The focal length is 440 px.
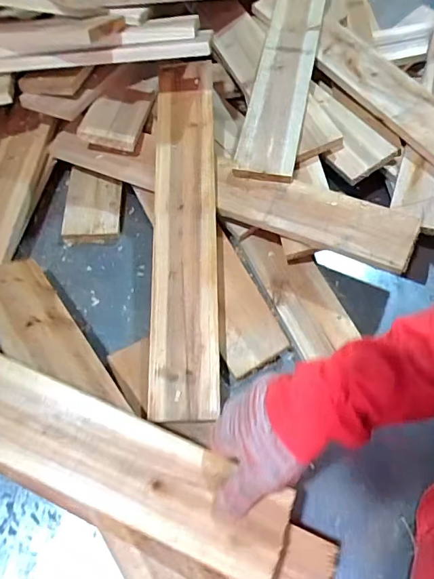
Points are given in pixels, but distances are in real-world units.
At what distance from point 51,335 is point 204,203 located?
9.59 inches

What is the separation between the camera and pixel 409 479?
0.518 meters

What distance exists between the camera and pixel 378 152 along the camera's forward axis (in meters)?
0.611

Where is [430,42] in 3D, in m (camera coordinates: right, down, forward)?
(0.355, -0.411, 0.728)

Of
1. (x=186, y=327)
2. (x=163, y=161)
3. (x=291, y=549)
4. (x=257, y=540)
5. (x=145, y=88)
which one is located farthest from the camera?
(x=145, y=88)

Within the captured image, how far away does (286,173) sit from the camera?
569mm

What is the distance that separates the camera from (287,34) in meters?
0.680

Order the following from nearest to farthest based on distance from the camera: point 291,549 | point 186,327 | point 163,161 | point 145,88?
point 291,549 < point 186,327 < point 163,161 < point 145,88

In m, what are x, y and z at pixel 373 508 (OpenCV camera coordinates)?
(0.161, 0.226, 0.452)

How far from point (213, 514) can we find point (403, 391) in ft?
0.603

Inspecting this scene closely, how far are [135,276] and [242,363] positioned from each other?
19.2 cm

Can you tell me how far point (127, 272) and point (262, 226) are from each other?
7.57 inches

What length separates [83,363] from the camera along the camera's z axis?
46.5cm

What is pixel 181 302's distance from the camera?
51.2 cm

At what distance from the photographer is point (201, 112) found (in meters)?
0.611

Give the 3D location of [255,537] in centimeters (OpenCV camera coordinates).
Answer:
(3.2, 20.3, 35.7)

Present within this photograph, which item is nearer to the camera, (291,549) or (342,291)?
(291,549)

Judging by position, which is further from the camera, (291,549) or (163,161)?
(163,161)

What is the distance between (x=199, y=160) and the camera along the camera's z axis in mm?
577

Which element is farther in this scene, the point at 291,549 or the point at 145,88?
the point at 145,88

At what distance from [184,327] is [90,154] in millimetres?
303

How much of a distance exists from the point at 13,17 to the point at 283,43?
1.256 ft

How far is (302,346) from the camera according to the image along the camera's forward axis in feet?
1.754
